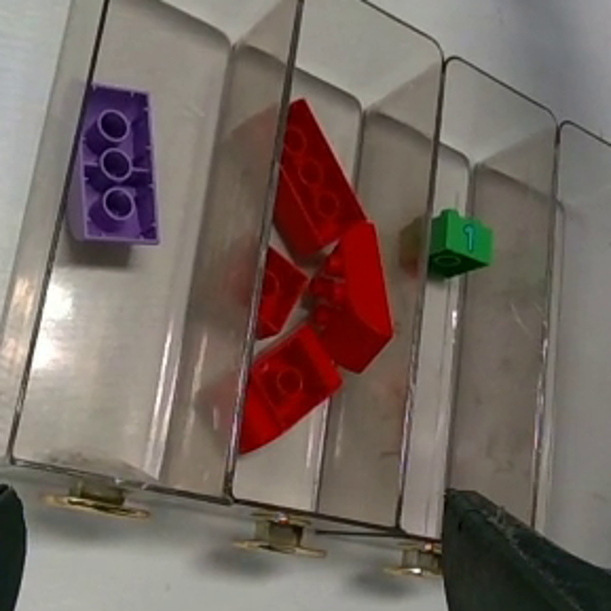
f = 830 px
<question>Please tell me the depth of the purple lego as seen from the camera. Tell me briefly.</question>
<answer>Estimated at 33.8 centimeters.</answer>
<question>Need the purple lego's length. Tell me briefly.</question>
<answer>Best guess, 6.2 centimeters.</answer>
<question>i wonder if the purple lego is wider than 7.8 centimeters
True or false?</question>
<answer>false</answer>
